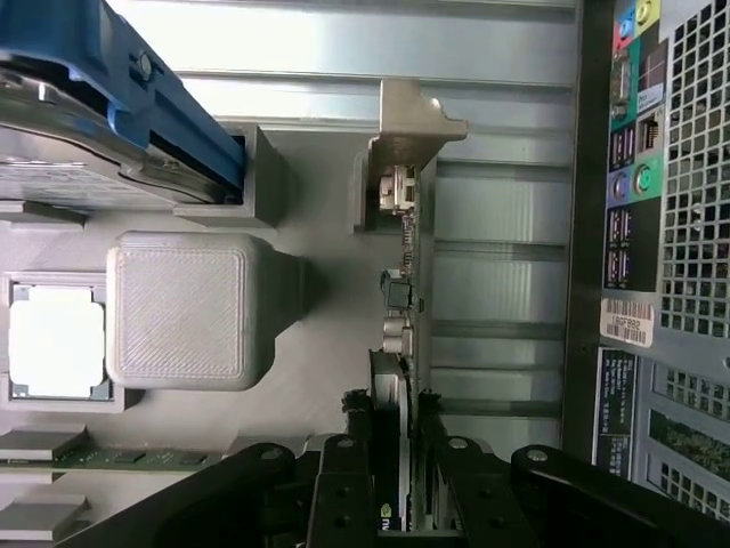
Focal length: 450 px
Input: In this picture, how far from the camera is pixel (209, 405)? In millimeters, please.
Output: Approx. 220 millimeters
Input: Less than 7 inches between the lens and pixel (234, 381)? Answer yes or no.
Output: Yes
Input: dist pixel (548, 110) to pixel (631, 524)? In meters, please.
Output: Approx. 0.197 meters
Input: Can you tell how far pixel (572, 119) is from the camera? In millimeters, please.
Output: Approx. 222 millimeters
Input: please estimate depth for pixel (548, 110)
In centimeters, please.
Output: Approx. 22.2 centimeters
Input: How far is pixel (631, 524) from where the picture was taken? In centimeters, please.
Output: Approx. 7.9 centimeters
